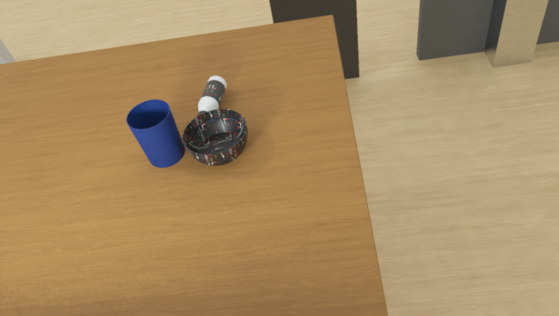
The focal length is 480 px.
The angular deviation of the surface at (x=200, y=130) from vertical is 23°.
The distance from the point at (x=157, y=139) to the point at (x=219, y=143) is 145mm.
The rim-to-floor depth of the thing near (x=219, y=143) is 54mm.
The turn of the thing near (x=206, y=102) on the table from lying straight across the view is 80°.
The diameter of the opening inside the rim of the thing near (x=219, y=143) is 137mm.
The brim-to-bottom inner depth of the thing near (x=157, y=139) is 118mm.
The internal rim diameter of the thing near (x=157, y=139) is 90mm.
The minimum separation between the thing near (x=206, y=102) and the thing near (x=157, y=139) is 62mm.
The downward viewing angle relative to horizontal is 46°.
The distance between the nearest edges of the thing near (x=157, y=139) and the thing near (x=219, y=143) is 10mm.
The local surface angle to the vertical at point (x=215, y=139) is 90°.
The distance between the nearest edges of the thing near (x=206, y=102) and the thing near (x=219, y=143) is 16mm.
